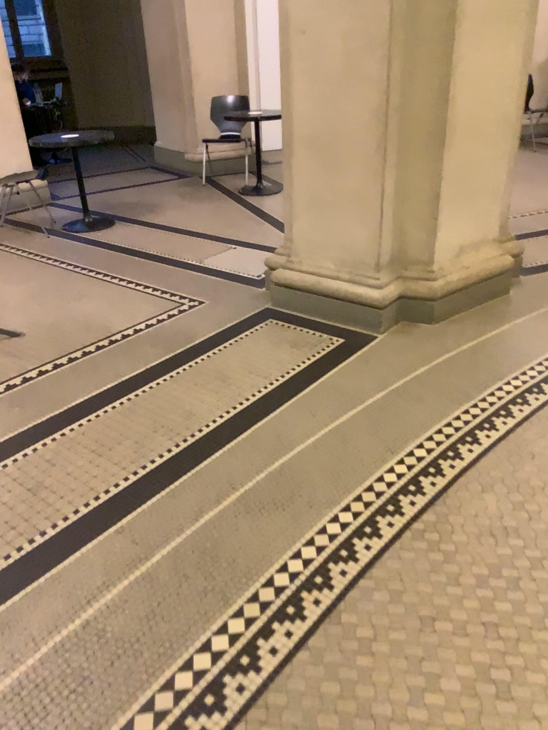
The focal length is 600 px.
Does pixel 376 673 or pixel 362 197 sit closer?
pixel 376 673

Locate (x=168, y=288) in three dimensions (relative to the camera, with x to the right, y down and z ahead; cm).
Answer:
(-64, -42, 371)

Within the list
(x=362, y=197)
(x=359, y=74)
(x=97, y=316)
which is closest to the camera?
(x=359, y=74)

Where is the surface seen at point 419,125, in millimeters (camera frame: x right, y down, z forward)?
(682, -1077, 2807)

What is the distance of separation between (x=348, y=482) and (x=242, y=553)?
457 millimetres

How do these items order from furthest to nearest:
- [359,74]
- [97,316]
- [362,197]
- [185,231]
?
1. [185,231]
2. [97,316]
3. [362,197]
4. [359,74]

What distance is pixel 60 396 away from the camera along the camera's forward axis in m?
2.61

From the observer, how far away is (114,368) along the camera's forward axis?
2.82m

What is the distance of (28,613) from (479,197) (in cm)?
277

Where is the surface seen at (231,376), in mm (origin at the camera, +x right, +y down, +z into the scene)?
(-186, 87, 2703)

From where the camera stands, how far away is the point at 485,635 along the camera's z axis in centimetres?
149

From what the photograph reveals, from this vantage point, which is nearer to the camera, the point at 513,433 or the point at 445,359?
the point at 513,433

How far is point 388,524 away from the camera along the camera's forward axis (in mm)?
1839

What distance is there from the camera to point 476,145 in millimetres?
2977

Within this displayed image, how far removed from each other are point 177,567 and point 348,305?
1.79m

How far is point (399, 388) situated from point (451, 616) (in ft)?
3.74

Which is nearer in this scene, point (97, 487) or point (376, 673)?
point (376, 673)

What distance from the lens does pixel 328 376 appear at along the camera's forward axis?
2660mm

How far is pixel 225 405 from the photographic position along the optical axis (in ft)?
8.16

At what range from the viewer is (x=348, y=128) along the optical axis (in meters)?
2.79

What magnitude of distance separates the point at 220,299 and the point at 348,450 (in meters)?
1.61

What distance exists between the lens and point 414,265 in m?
3.11

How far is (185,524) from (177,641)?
16.3 inches
